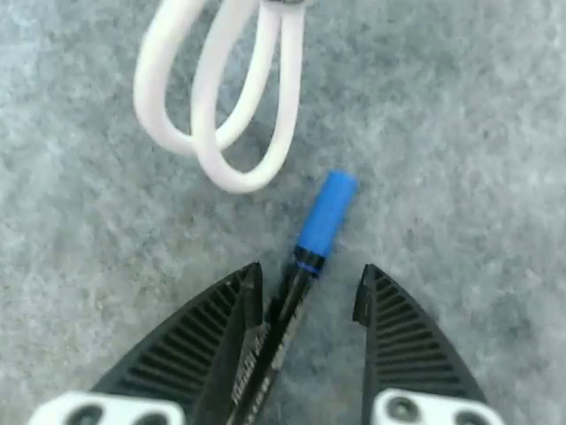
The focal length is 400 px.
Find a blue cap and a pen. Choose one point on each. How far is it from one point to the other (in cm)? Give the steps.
Blue cap: pixel (325, 215), depth ~ 12.4 cm
Pen: pixel (287, 310), depth ~ 12.1 cm
Gap across the image ~ 3.1 cm
Depth gap = 12.4 - 12.1 = 0.3 cm
Distance = sqrt(gap across the image**2 + depth gap**2) = sqrt(3.1**2 + 0.3**2) = 3.1 cm
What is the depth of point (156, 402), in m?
0.076
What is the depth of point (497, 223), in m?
0.133
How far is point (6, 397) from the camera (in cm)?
11.9
